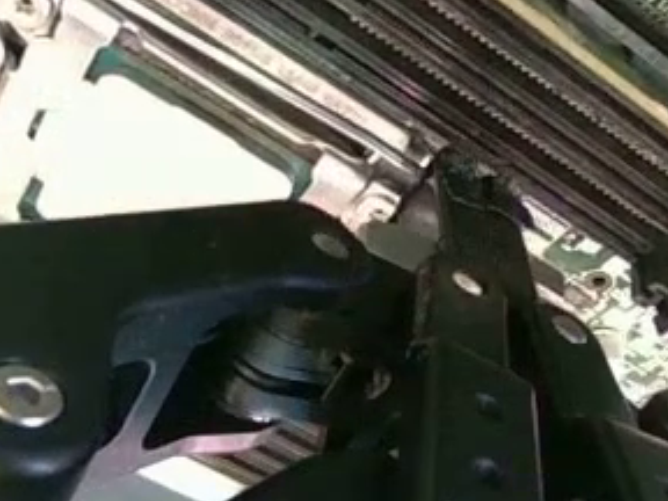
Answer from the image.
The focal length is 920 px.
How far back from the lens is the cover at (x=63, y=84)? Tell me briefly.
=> Relative to the camera, the cover at (x=63, y=84) sits at a depth of 16.2cm.
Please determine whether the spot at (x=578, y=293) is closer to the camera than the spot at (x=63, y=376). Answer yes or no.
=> no
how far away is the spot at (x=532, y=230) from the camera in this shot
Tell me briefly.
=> The estimated depth of the spot at (x=532, y=230) from the camera is 17.1cm.
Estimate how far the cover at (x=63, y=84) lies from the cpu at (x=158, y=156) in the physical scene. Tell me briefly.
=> Measured point to point, the cpu at (x=158, y=156) and the cover at (x=63, y=84) are 2.0cm apart.
